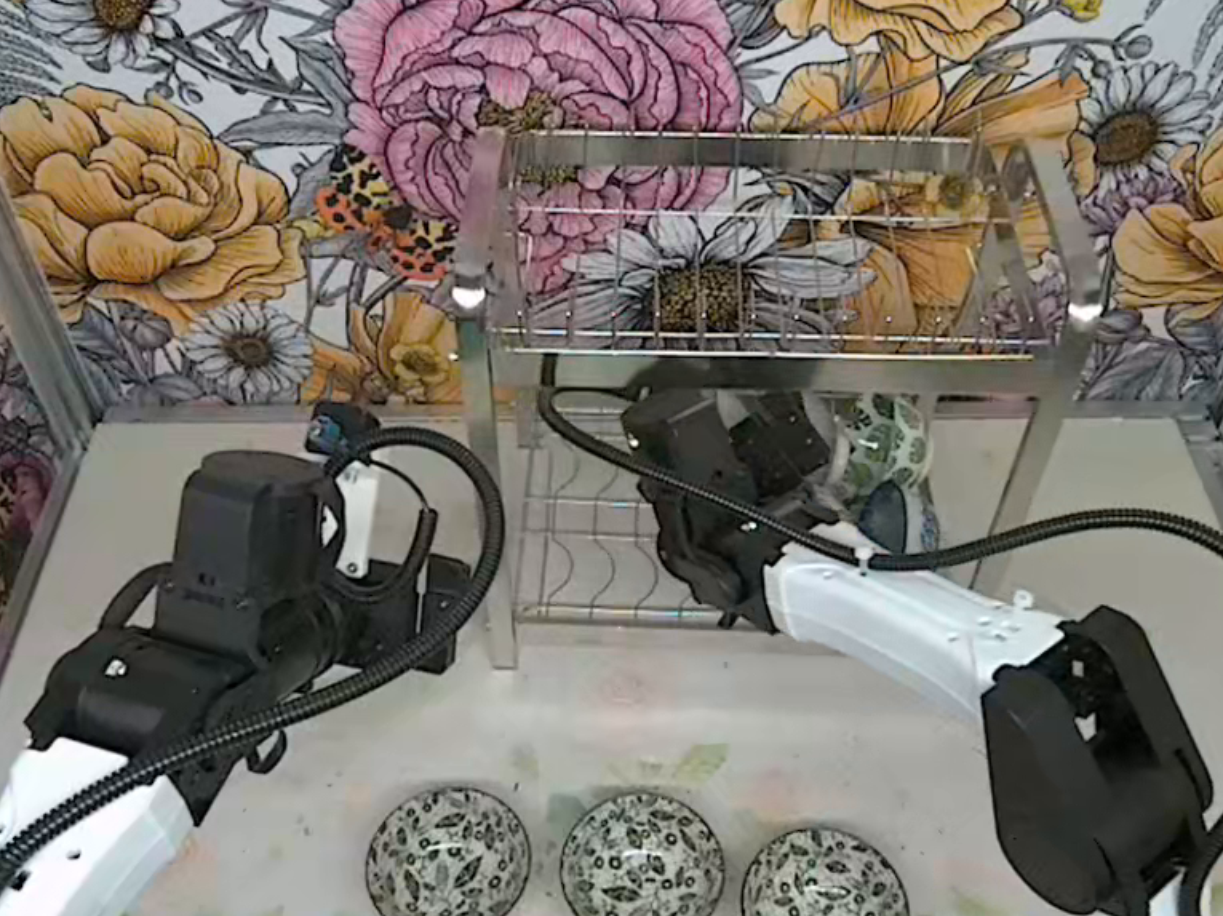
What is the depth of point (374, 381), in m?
1.241
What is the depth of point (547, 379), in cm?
79.5
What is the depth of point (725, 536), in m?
0.751
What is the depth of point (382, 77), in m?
0.990
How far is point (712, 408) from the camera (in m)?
0.773
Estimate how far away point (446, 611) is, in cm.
68.6
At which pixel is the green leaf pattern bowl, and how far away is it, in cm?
(876, 434), 114.1 cm
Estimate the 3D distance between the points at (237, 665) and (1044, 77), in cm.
82.4
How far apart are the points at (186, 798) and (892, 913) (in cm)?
54.3
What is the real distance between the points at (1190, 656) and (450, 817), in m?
0.648
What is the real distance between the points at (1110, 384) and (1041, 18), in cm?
44.1
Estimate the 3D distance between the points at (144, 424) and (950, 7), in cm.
85.0
